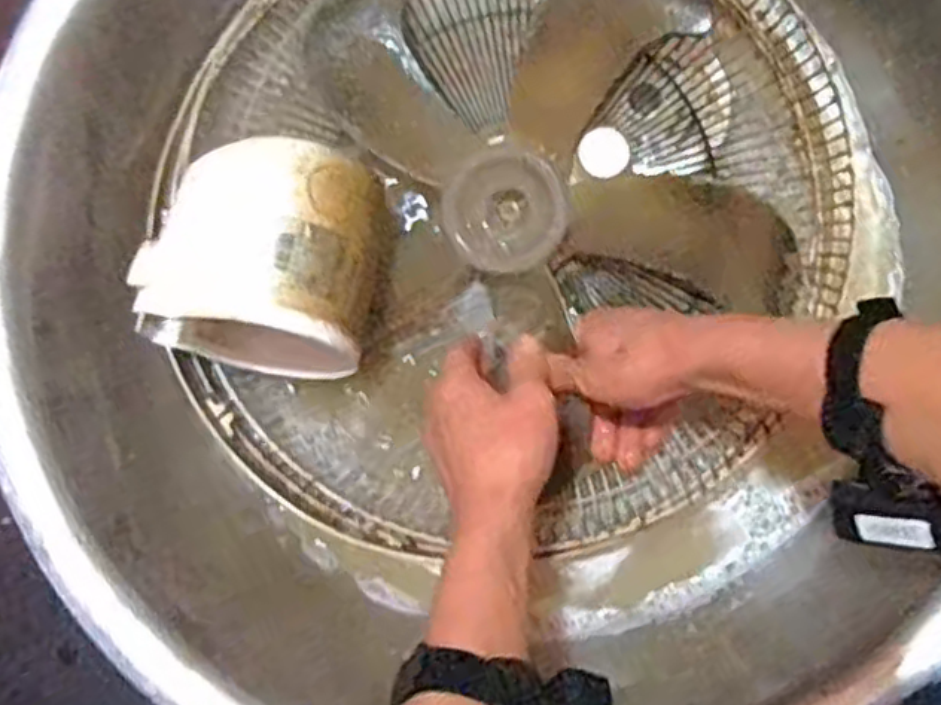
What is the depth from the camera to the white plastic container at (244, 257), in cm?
58.7
